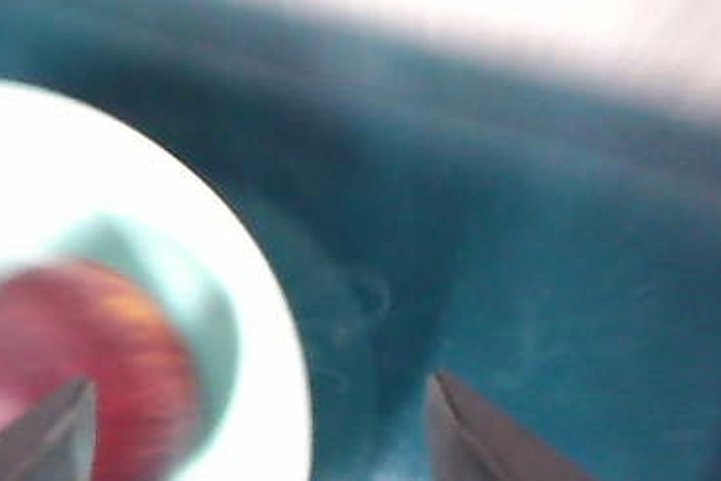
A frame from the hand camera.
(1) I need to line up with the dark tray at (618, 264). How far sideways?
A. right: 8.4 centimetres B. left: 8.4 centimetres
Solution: A
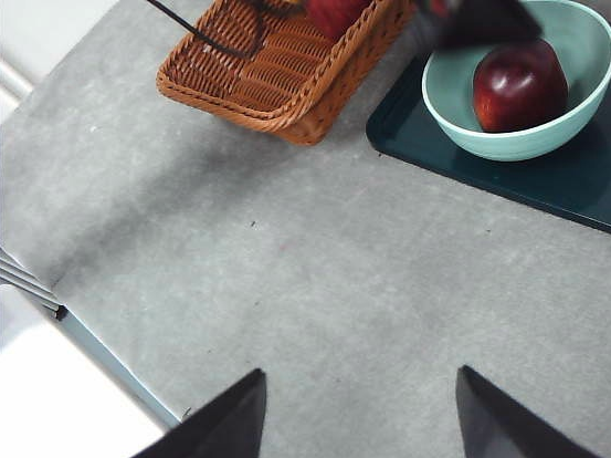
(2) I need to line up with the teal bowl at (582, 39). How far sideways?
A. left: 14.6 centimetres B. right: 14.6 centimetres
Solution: B
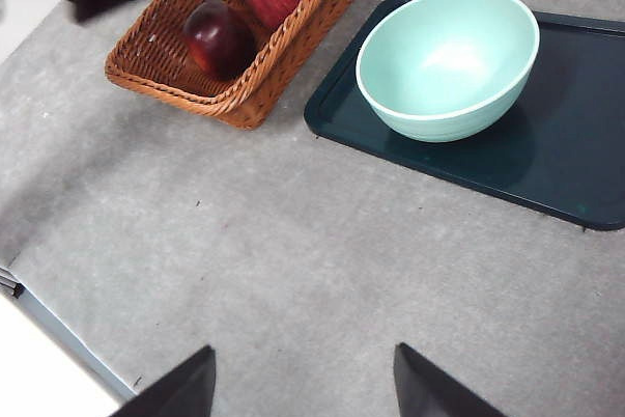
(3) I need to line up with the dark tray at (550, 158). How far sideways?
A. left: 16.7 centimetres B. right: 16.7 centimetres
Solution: B
